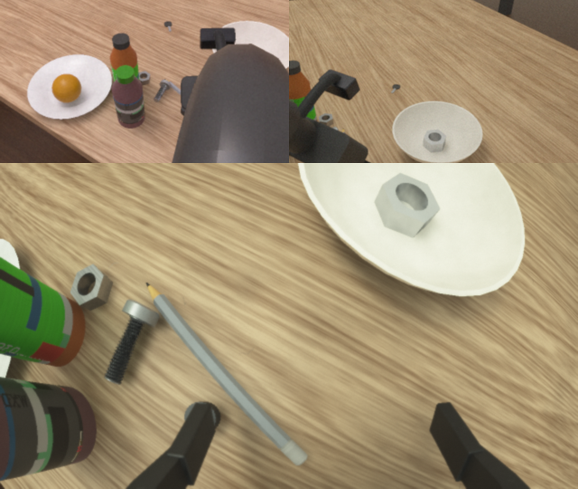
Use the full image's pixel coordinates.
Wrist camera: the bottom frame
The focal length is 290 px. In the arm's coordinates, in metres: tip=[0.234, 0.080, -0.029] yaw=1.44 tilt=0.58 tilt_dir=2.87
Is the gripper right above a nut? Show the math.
Nut: at (410, 196)
Going straight down, the gripper lands at: (314, 416)
Gap right in the image ≈ 0.072 m
Gap up in the image ≈ 0.151 m
Image right, in the arm's axes = (cos(yaw), sin(yaw)) = (cos(1.44), sin(1.44)) = (0.130, 0.991)
Image up, in the arm's axes = (-sin(yaw), cos(yaw)) = (-0.991, 0.130)
Move = gap right · image right + gap up · image up = 0.072 · (0.130, 0.991) + 0.151 · (-0.991, 0.130) = (-0.140, 0.091) m
Goal = tip + move = (0.234, 0.080) + (-0.140, 0.091) = (0.094, 0.171) m
Distance to move = √((-0.140)² + 0.091²) = 0.167 m
Lined up (within 0.02 m)? 0.167 ≥ 0.02, so no
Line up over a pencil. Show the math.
Pencil: at (226, 380)
Going straight down, the gripper lands at: (314, 416)
Gap right in the image ≈ -0.049 m
Gap up in the image ≈ 0.020 m
Image right, in the arm's axes = (cos(yaw), sin(yaw)) = (cos(1.44), sin(1.44)) = (0.130, 0.991)
Image up, in the arm's axes = (-sin(yaw), cos(yaw)) = (-0.991, 0.130)
Move = gap right · image right + gap up · image up = -0.049 · (0.130, 0.991) + 0.020 · (-0.991, 0.130) = (-0.026, -0.046) m
Goal = tip + move = (0.234, 0.080) + (-0.026, -0.046) = (0.208, 0.034) m
Distance to move = √((-0.026)² + (-0.046)²) = 0.053 m
Lined up before moving (within 0.02 m)? 0.053 ≥ 0.02, so no
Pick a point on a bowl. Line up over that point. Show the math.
Bowl: at (447, 244)
Going straight down, the gripper lands at: (314, 416)
Gap right in the image ≈ 0.100 m
Gap up in the image ≈ 0.116 m
Image right, in the arm's axes = (cos(yaw), sin(yaw)) = (cos(1.44), sin(1.44)) = (0.130, 0.991)
Image up, in the arm's axes = (-sin(yaw), cos(yaw)) = (-0.991, 0.130)
Move = gap right · image right + gap up · image up = 0.100 · (0.130, 0.991) + 0.116 · (-0.991, 0.130) = (-0.102, 0.114) m
Goal = tip + move = (0.234, 0.080) + (-0.102, 0.114) = (0.132, 0.194) m
Distance to move = √((-0.102)² + 0.114²) = 0.153 m
Lined up before moving (within 0.02 m)? 0.153 ≥ 0.02, so no
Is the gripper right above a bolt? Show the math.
Bolt: at (129, 338)
Going straight down, the gripper lands at: (314, 416)
Gap right in the image ≈ -0.108 m
Gap up in the image ≈ 0.038 m
Image right, in the arm's axes = (cos(yaw), sin(yaw)) = (cos(1.44), sin(1.44)) = (0.130, 0.991)
Image up, in the arm's axes = (-sin(yaw), cos(yaw)) = (-0.991, 0.130)
Move = gap right · image right + gap up · image up = -0.108 · (0.130, 0.991) + 0.038 · (-0.991, 0.130) = (-0.052, -0.102) m
Goal = tip + move = (0.234, 0.080) + (-0.052, -0.102) = (0.182, -0.022) m
Distance to move = √((-0.052)² + (-0.102)²) = 0.114 m
Lined up (within 0.02 m)? 0.114 ≥ 0.02, so no
